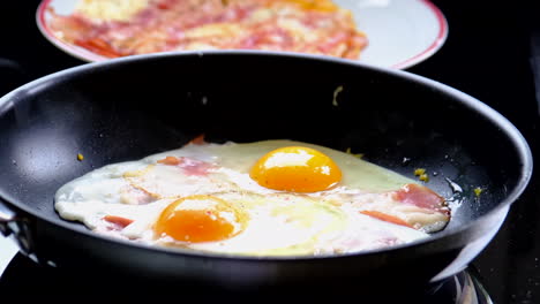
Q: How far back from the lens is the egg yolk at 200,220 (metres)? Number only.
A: 0.508
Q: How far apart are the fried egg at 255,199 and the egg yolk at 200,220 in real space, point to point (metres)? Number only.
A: 0.044
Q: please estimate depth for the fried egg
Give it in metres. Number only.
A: 0.544
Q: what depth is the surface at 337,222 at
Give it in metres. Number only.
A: 0.524
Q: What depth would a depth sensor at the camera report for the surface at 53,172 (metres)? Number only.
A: 0.572
